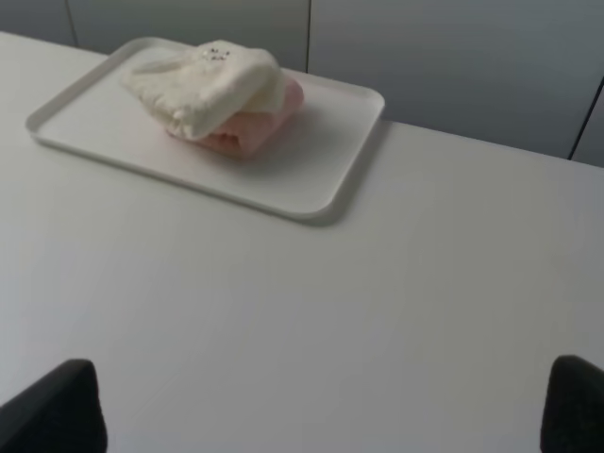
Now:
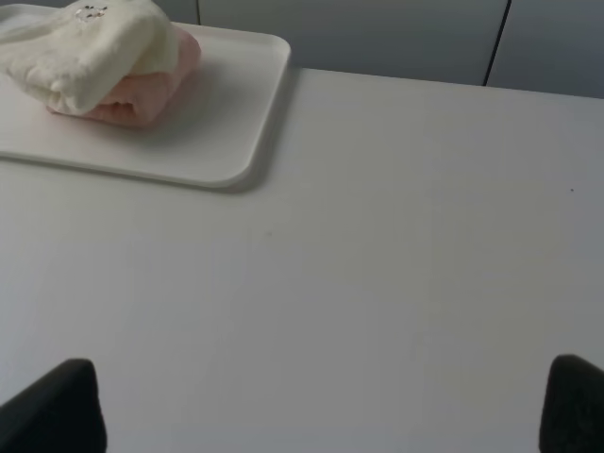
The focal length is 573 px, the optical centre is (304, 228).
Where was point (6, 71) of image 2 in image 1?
[138, 97]
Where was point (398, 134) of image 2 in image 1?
[474, 193]
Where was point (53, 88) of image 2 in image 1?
[175, 116]
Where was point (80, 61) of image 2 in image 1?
[201, 97]
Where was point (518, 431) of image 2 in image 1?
out of view
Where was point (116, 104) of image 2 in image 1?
[224, 135]
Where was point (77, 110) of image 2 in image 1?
[192, 137]
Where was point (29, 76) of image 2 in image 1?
[157, 104]
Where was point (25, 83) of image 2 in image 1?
[152, 108]
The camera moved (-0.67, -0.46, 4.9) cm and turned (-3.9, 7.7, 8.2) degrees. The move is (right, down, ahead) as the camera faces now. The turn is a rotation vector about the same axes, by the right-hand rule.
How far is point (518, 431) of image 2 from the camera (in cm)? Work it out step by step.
Match in image 1: out of view, so can't triangulate
Depth: about 37.8 cm
